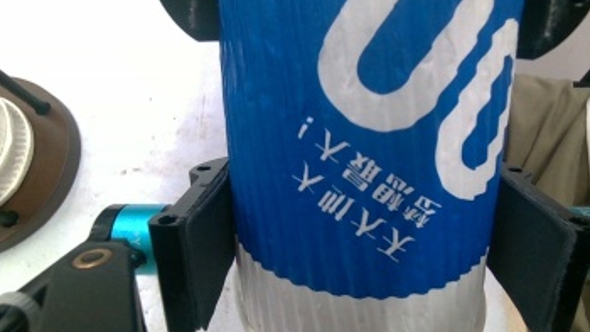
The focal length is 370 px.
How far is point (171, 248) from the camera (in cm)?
6.9
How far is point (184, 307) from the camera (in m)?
0.073
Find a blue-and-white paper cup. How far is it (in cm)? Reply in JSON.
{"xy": [368, 59], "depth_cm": 5.6}
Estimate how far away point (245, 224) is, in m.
0.079
